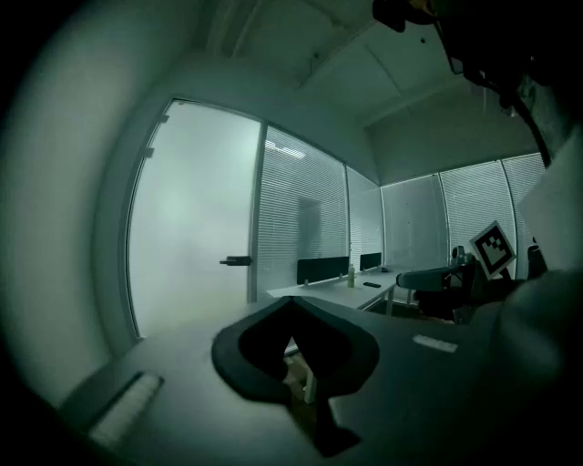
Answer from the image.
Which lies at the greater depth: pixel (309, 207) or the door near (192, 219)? Pixel (309, 207).
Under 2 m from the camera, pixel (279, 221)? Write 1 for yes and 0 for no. 1
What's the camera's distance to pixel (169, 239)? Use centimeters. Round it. 72 cm.
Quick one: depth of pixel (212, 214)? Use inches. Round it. 35 in.
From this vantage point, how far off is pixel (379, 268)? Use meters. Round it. 1.87 m.
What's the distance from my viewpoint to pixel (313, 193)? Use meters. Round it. 1.42 m.
